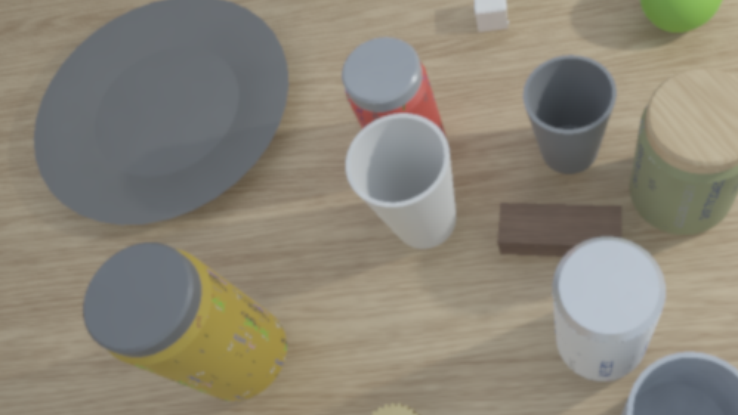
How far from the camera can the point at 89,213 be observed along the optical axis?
658 millimetres

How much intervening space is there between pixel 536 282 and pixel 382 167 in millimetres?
148

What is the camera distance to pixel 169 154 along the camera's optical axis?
26.72 inches

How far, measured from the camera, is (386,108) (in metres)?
0.520

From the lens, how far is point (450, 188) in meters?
0.517

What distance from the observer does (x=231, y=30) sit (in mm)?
714

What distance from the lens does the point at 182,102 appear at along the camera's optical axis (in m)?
0.701

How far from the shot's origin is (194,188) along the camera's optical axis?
64.6 cm

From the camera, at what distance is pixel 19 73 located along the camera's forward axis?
30.47 inches

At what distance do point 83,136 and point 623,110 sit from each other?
0.492 meters

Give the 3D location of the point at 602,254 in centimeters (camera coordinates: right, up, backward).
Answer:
(14.0, -2.8, -41.3)

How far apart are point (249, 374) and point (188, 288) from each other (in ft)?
0.367

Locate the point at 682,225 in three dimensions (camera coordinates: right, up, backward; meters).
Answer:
(0.232, -0.013, -0.505)

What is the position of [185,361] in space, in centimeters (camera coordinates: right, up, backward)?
(-11.2, -9.6, -45.8)

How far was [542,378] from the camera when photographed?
20.08 inches
